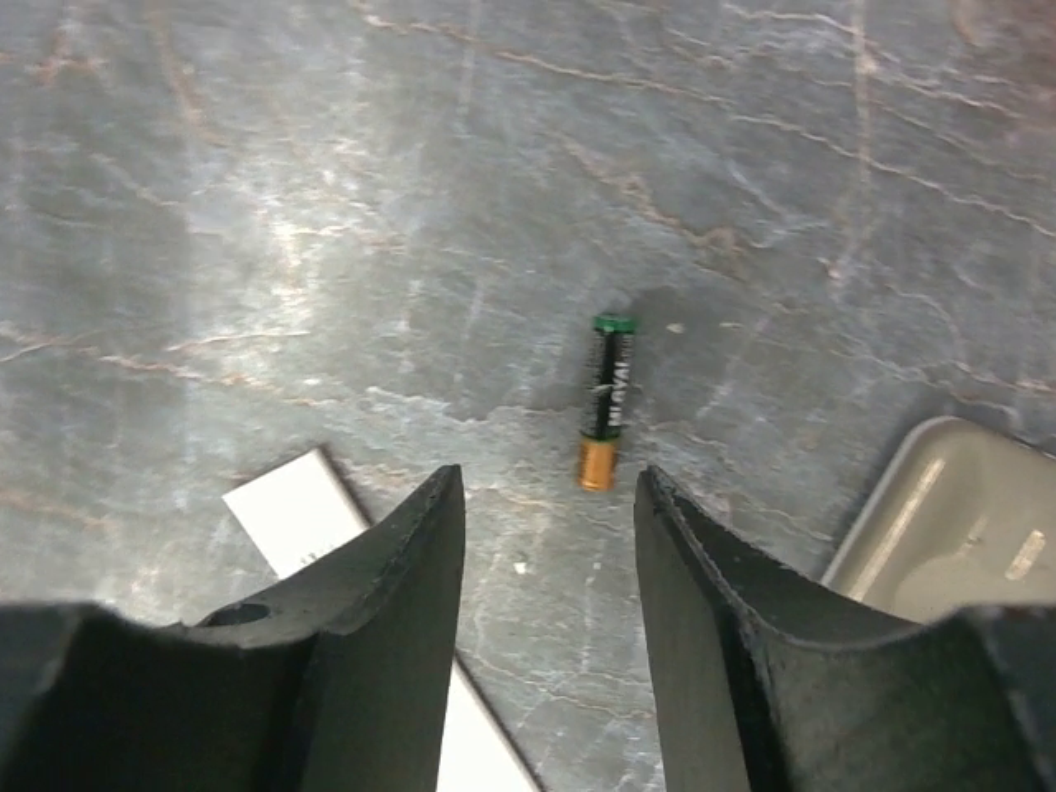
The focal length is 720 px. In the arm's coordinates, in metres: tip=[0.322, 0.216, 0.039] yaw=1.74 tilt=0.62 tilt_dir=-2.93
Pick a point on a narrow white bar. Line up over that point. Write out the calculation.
Narrow white bar: pixel (296, 512)
Where the gripper would land: (555, 432)
Error right in the image ≈ -0.067 m
Error up in the image ≈ -0.021 m
Image right, in the arm's axes = (cos(yaw), sin(yaw)) = (cos(1.74), sin(1.74)) = (-0.168, 0.986)
Image up, in the arm's axes = (-sin(yaw), cos(yaw)) = (-0.986, -0.168)
Move = error right · image right + error up · image up = -0.067 · (-0.168, 0.986) + (-0.021) · (-0.986, -0.168) = (0.032, -0.063) m
New position = tip + move = (0.322, 0.216) + (0.032, -0.063) = (0.354, 0.153) m
Length of the move = √(0.032² + (-0.063)²) = 0.071 m
Lined up before moving (within 0.02 m)? 0.071 ≥ 0.02, so no
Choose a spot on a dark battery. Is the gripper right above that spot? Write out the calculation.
Dark battery: pixel (611, 347)
Where the gripper would land: (555, 432)
Error right in the image ≈ 0.013 m
Error up in the image ≈ 0.023 m
Image right, in the arm's axes = (cos(yaw), sin(yaw)) = (cos(1.74), sin(1.74)) = (-0.168, 0.986)
Image up, in the arm's axes = (-sin(yaw), cos(yaw)) = (-0.986, -0.168)
Move = error right · image right + error up · image up = 0.013 · (-0.168, 0.986) + 0.023 · (-0.986, -0.168) = (-0.025, 0.009) m
New position = tip + move = (0.322, 0.216) + (-0.025, 0.009) = (0.297, 0.225) m
Length of the move = √((-0.025)² + 0.009²) = 0.027 m
Lined up (within 0.02 m)? 0.027 ≥ 0.02, so no
